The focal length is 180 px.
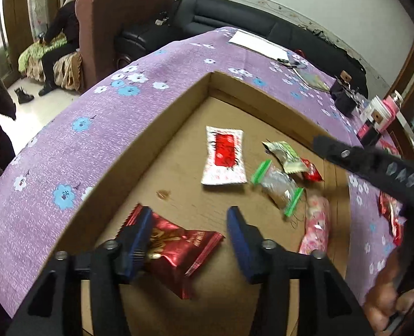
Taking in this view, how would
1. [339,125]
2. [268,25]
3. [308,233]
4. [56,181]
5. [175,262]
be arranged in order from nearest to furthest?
[175,262]
[56,181]
[308,233]
[339,125]
[268,25]

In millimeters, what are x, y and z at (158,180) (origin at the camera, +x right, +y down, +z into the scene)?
(-40, 10, 143)

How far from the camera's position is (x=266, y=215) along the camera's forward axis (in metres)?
0.149

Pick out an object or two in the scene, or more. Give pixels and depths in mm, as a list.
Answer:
- green pack [283, 152]: 170 mm
- dark red pack [181, 251]: 96 mm
- box [152, 136]: 137 mm
- small red candy [312, 172]: 174 mm
- pink pack [318, 222]: 138 mm

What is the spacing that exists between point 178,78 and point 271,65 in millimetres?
274

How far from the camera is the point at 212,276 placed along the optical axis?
0.113 meters

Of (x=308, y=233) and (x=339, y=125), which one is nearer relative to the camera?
(x=308, y=233)

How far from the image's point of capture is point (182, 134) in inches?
6.96

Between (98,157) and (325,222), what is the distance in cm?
22.0

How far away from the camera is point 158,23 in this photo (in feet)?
3.328

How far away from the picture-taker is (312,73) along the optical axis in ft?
1.357

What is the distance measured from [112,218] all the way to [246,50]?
463mm

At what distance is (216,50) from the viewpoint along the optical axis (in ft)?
1.051

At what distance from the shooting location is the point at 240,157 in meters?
0.154

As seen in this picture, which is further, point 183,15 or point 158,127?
point 183,15

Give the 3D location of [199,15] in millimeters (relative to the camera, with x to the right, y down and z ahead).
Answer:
(-23, -1232, 1039)

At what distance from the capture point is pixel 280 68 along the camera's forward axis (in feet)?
1.216

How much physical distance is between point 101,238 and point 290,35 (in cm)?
155.3
